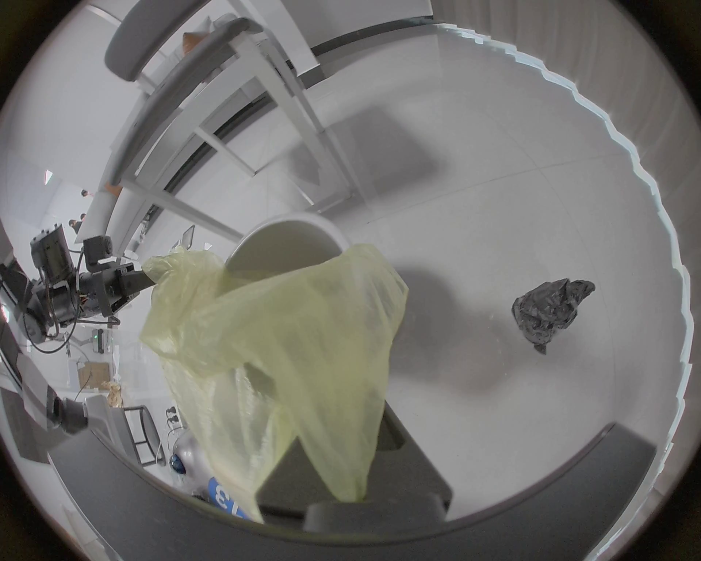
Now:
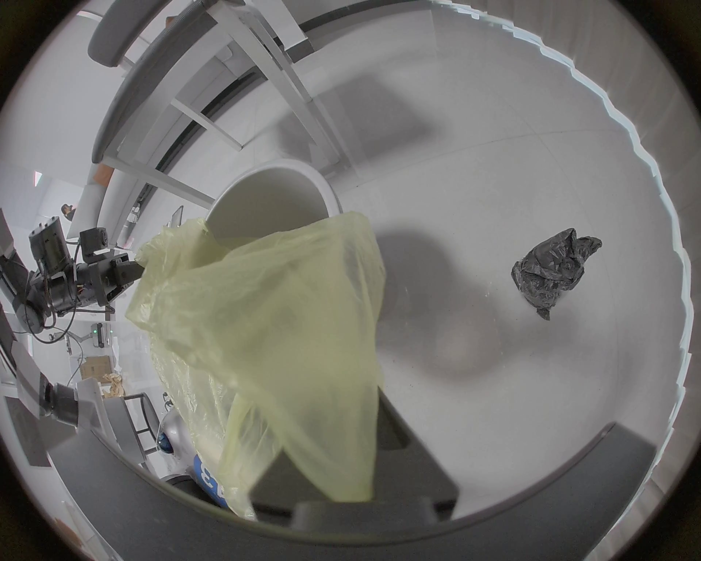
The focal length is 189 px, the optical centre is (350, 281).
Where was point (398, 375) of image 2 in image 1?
[404, 401]
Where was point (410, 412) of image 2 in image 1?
[415, 435]
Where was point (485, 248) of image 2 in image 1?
[487, 284]
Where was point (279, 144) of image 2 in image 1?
[292, 171]
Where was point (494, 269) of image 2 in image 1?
[496, 304]
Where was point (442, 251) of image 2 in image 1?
[447, 287]
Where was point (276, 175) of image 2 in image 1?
[301, 228]
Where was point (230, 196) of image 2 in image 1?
[254, 241]
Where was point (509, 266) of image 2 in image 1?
[509, 302]
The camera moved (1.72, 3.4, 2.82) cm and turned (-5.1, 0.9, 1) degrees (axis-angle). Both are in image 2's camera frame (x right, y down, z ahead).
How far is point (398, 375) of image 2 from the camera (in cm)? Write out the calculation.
Same point in image 1: (404, 401)
Lens distortion: too large to triangulate
Depth by eye ≈ 33.4 cm
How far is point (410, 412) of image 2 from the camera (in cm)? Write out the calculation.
Same point in image 1: (415, 435)
Lens distortion: too large to triangulate
Depth by eye ≈ 31.6 cm
